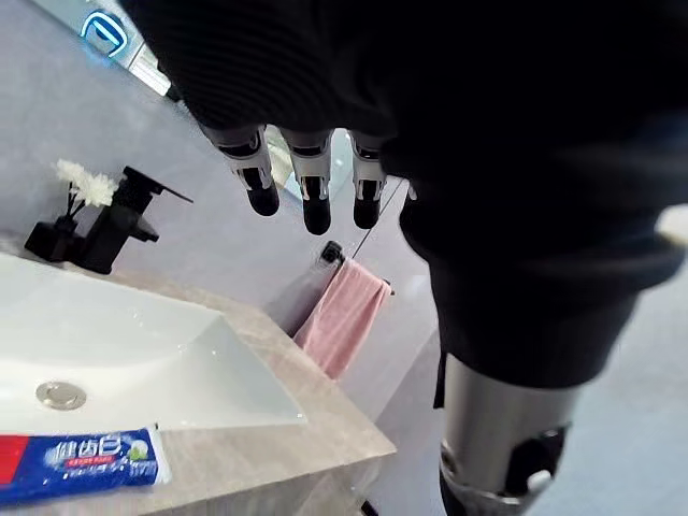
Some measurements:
<question>distance from camera to the spot at pixel (x=55, y=211)? [cm] Round it. Format: JSON</question>
<answer>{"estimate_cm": 53}</answer>
<question>Give me the depth of the spot at pixel (x=457, y=436). [cm] Round it. Format: JSON</question>
<answer>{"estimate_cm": 9}</answer>
<question>How much distance separates the camera from the spot at pixel (x=260, y=270)? [cm] Round it. Format: JSON</question>
<answer>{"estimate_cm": 86}</answer>
<question>Which is farther out, the spot at pixel (x=176, y=390) or the spot at pixel (x=307, y=277)? Format: JSON</question>
<answer>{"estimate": "spot at pixel (x=307, y=277)"}</answer>
<question>How far from the spot at pixel (x=260, y=270) is the spot at pixel (x=457, y=436)? [cm] Round it. Format: JSON</question>
<answer>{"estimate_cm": 82}</answer>
<question>Estimate, in the real 3D scene, the distance from the spot at pixel (x=276, y=323) to the spot at pixel (x=269, y=90). [cm] Round it. Format: JSON</question>
<answer>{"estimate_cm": 94}</answer>
<question>Need depth of the spot at pixel (x=269, y=90) from the camera. [cm] Round it. Format: JSON</question>
<answer>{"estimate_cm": 7}</answer>
